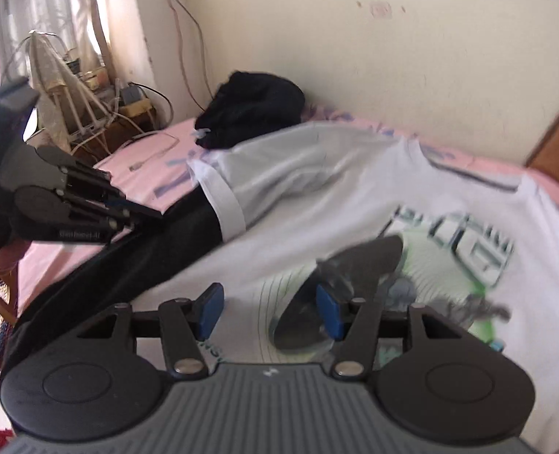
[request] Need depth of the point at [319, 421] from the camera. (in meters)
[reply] 0.041 m.
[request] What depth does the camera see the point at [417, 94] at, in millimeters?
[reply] 351 mm.
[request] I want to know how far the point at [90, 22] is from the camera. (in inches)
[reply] 25.4 in.
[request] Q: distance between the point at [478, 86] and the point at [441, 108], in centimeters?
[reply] 7.5 cm.
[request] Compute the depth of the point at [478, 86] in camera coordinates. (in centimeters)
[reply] 26.7 cm.
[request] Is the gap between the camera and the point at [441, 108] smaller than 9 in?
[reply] No.
